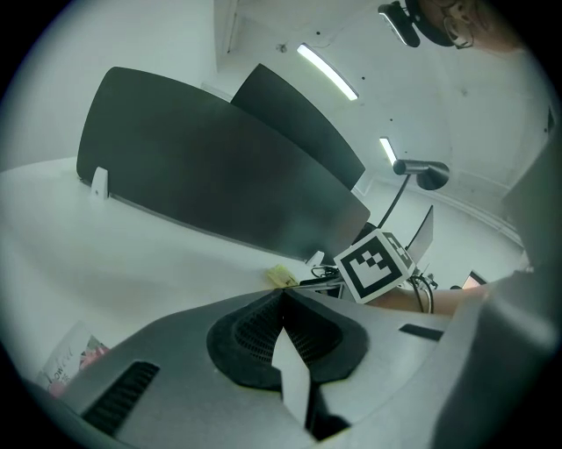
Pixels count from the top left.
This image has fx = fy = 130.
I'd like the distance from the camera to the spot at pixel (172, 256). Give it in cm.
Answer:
16.4 centimeters
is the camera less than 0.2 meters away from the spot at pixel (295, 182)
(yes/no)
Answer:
No
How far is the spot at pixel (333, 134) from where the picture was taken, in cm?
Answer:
41.3 centimeters
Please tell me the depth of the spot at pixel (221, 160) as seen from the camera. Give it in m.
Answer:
0.211 meters
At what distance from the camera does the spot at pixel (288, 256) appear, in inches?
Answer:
14.8 inches
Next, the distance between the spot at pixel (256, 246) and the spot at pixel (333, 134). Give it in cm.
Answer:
46.6 centimeters
